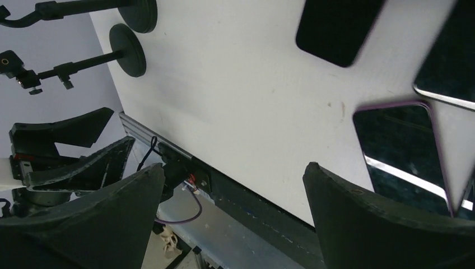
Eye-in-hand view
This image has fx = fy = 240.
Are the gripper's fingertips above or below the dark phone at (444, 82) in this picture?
below
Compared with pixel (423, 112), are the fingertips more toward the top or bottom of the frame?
bottom
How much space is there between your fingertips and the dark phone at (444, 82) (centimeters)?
19
